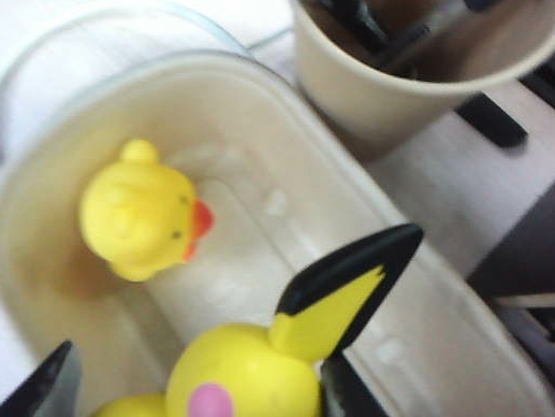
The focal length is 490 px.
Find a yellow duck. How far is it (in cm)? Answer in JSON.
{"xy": [141, 211], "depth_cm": 14.5}
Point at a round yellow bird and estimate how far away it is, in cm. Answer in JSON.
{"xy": [249, 374], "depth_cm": 7.8}
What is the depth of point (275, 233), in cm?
19.1
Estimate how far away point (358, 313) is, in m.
0.093
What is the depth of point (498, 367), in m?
0.131
